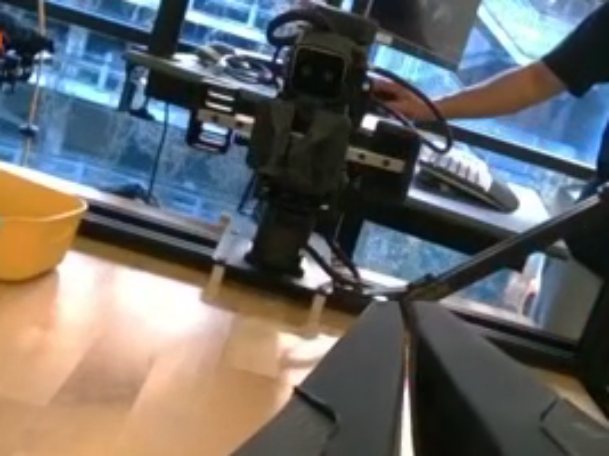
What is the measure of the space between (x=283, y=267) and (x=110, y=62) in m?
2.92

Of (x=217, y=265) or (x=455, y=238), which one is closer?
(x=217, y=265)

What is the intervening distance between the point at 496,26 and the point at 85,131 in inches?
77.23

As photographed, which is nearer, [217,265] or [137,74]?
[217,265]

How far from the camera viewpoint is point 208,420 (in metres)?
0.50

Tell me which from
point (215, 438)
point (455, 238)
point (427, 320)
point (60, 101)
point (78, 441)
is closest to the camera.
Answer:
point (427, 320)

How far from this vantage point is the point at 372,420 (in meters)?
0.07

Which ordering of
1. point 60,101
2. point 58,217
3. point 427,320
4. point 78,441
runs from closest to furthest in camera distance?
point 427,320, point 78,441, point 58,217, point 60,101

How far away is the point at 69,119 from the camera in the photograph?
3449mm

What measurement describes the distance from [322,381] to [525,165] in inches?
141.73

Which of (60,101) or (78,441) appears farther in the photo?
(60,101)

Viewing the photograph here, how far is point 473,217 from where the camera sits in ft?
3.72

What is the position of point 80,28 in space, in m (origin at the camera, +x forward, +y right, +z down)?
(3.399, -1.024, -0.917)

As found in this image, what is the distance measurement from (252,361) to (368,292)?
0.21 m

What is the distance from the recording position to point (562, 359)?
2.577 ft

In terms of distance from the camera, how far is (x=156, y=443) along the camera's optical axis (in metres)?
0.46

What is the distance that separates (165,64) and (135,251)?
1.726 ft

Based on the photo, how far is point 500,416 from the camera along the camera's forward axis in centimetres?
7.0

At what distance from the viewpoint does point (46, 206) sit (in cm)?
68.5

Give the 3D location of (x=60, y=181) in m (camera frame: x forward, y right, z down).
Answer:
(0.852, -0.278, -0.054)

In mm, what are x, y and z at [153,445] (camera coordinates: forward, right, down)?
(456, -91, 132)

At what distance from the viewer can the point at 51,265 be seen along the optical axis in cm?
64.5
